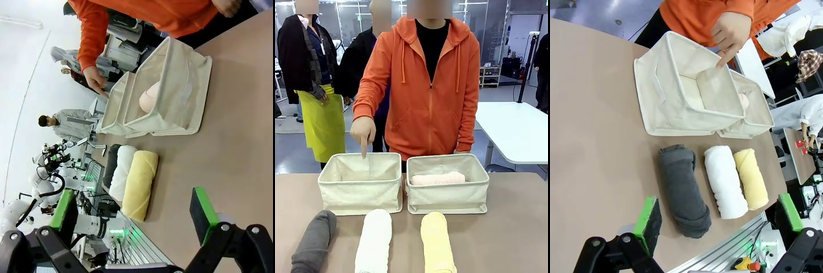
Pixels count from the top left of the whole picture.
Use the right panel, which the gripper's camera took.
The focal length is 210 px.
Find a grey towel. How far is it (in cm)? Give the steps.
Pixel: (684, 189)
Opposite edges: (672, 145), (695, 238)
Size in the image = √((695 − 672)² + (238 − 145)²) = 96 px
Actual size ≈ 21.0 cm
Depth = focal length × actual size / size in the image = 210 × 21.0 / 96 = 45.9 cm
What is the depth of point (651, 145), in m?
0.473
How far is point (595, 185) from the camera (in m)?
0.330
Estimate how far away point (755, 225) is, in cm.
101.2
